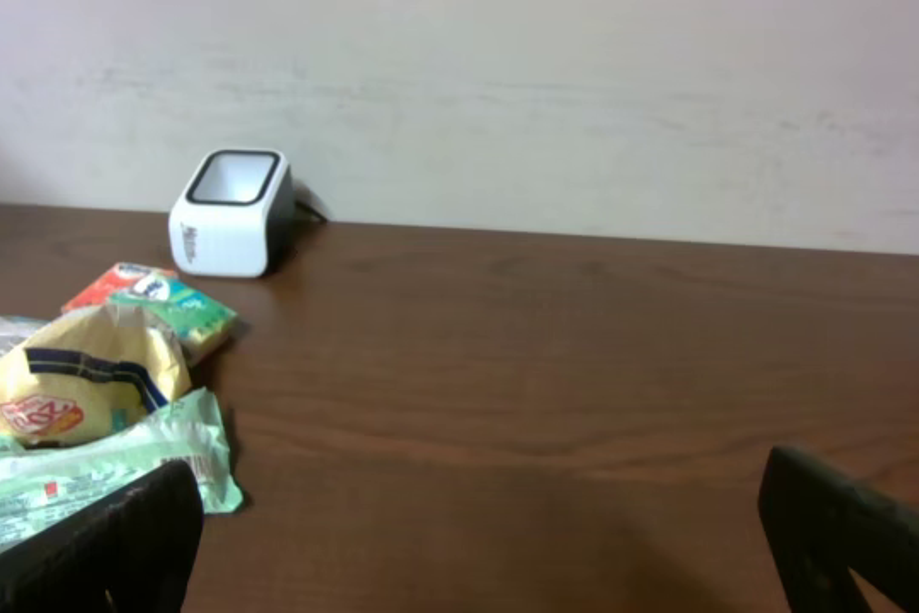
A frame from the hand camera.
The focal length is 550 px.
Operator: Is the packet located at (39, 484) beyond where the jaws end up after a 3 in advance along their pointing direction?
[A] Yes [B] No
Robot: A
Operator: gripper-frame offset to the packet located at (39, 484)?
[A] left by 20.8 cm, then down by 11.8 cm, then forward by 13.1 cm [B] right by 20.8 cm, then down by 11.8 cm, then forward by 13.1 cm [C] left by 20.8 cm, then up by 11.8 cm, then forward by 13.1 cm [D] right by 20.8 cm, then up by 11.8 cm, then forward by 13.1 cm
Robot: A
